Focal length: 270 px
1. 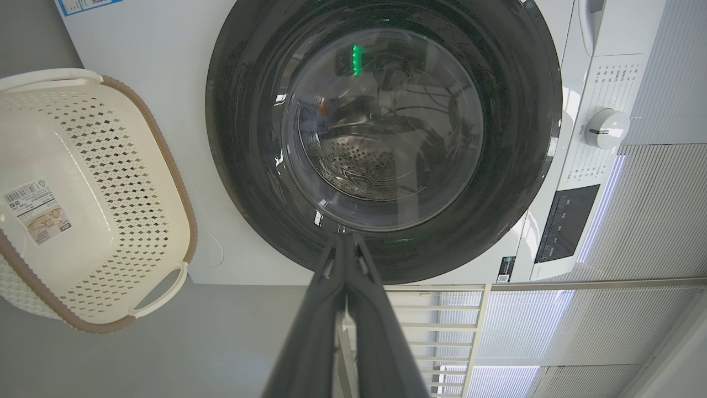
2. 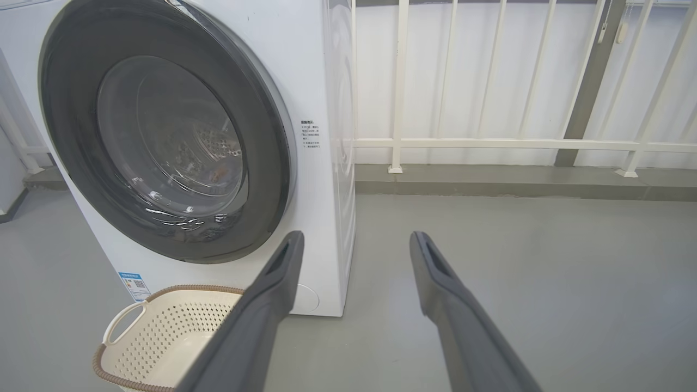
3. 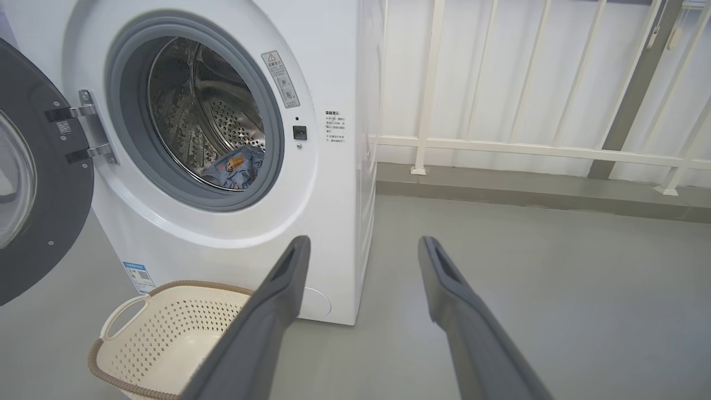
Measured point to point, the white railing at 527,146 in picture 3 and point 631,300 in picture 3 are 65.0 cm apart.
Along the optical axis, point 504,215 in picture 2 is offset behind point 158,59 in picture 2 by 59.7 cm.
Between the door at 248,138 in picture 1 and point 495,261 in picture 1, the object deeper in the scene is point 495,261 in picture 1.
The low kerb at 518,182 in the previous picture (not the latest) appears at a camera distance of 113.9 cm.
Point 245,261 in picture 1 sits 51.2 cm from the camera.
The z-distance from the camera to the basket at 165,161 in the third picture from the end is 39.4 cm.
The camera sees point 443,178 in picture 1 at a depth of 39.6 cm.
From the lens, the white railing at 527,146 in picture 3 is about 110.2 cm away.
